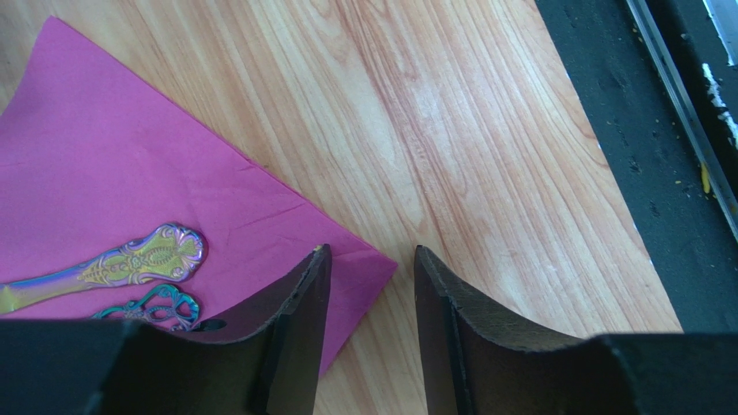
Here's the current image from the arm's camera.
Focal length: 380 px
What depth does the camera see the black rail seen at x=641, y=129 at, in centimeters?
15.3 centimetres
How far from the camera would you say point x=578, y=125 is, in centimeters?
14.1 centimetres
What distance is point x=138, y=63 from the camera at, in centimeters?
17.2 centimetres
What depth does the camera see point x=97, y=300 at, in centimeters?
17.9 centimetres
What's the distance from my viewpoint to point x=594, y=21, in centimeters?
15.2 centimetres
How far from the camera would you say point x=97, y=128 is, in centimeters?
17.5 centimetres
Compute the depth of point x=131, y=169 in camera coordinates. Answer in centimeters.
17.3 centimetres
